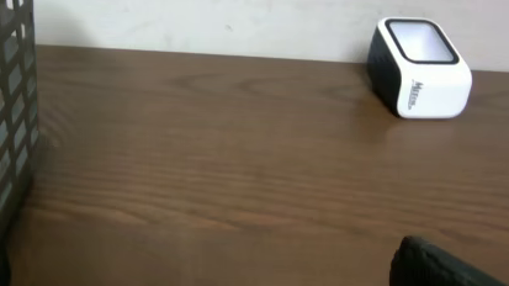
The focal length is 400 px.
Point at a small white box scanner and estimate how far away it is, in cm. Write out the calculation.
Position in the image: (418, 68)
Opposite edges: (367, 66), (469, 70)
Size in pixels = √((469 − 367)² + (70 − 66)²) = 102 px
Physical size ≈ 12.0 cm
Distance from the camera = focal length × physical size ÷ size in pixels = 400 × 12.0 ÷ 102 = 47.1 cm
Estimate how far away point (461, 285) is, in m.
0.073
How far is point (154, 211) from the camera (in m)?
0.337
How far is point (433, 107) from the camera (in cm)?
46.8
